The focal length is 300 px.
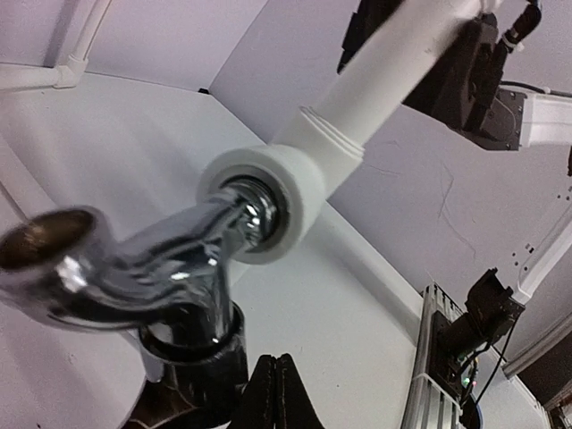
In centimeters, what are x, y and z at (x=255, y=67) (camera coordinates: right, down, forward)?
(-5.8, -35.5, 70.8)

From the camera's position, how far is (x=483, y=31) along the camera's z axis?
0.291 feet

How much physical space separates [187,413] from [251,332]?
0.651ft

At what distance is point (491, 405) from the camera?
1.192ft

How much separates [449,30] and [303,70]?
61.8 cm

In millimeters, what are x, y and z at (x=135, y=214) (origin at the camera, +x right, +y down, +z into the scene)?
(-141, 5, 279)

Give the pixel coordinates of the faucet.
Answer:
(134, 268)

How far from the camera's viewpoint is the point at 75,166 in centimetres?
26.9

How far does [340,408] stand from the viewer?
9.35 inches

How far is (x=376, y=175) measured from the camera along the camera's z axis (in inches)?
23.97

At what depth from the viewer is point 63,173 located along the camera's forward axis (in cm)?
25.1

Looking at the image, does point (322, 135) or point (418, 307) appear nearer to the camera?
point (322, 135)

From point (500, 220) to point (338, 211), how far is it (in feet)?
1.156

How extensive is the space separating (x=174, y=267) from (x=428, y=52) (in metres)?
0.107

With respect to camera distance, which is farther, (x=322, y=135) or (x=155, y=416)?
(x=322, y=135)

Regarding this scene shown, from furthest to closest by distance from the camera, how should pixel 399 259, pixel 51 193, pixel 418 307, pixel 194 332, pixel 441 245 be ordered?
pixel 399 259 > pixel 441 245 > pixel 418 307 > pixel 51 193 > pixel 194 332

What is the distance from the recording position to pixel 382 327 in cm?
38.8

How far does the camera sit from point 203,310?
0.060 meters
